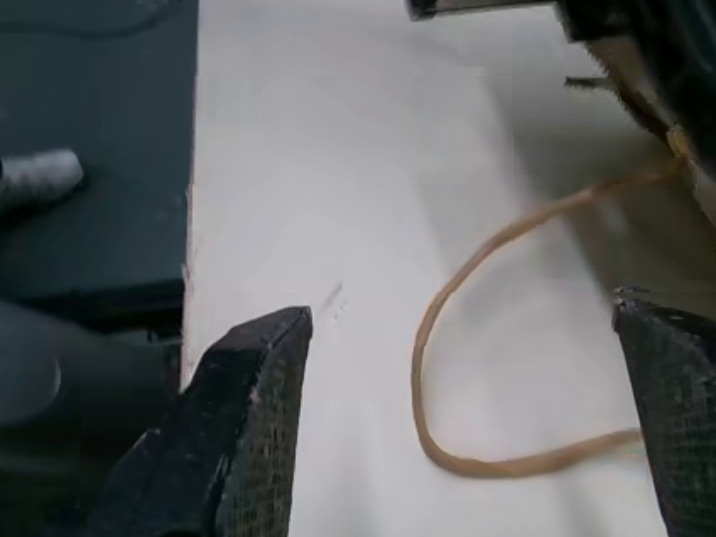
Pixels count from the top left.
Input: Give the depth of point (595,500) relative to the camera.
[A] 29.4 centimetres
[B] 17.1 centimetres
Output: B
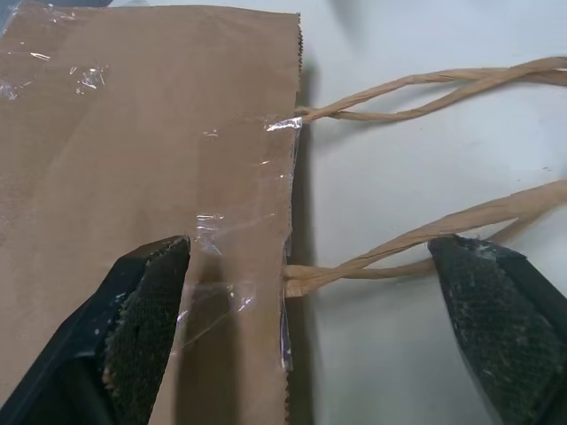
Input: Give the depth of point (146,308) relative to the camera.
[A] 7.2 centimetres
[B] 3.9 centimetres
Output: A
